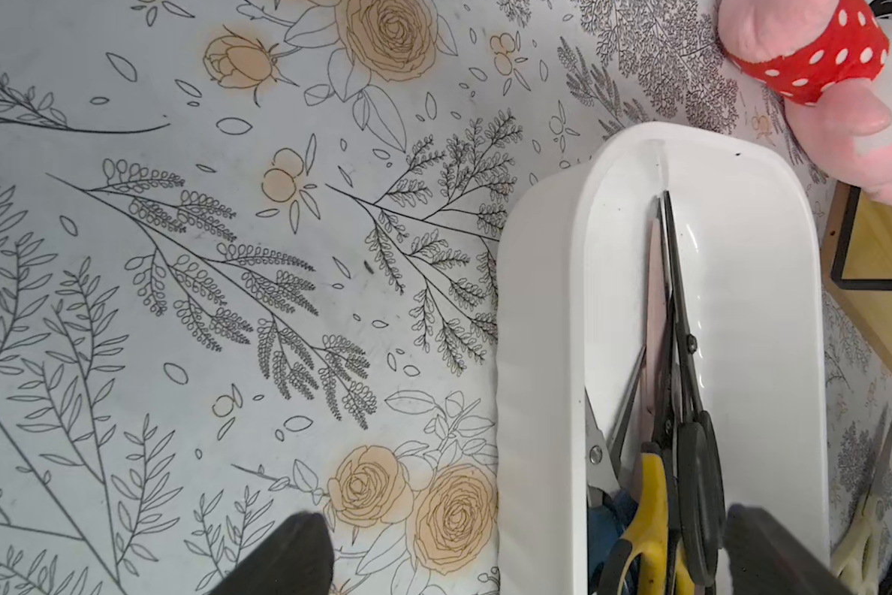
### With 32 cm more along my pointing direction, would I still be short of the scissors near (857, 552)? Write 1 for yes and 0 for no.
0

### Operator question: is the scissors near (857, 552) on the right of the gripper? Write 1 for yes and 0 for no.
1

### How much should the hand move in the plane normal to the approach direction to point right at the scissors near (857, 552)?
right by 25.1 cm, then down by 27.2 cm

